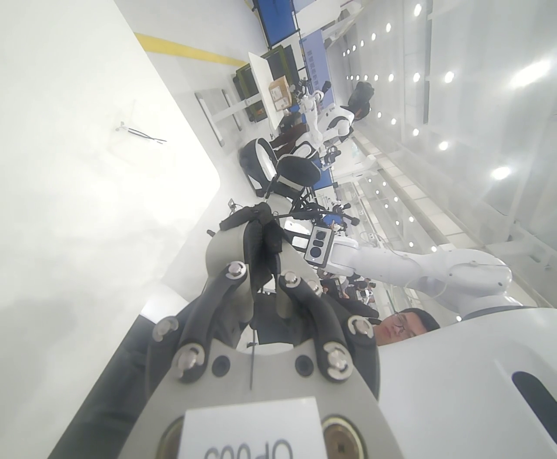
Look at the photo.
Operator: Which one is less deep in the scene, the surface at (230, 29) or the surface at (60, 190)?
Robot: The surface at (60, 190).
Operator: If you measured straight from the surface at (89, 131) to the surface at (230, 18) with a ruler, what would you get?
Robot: Approximately 4584 mm.
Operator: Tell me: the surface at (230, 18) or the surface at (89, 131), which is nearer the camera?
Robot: The surface at (89, 131).
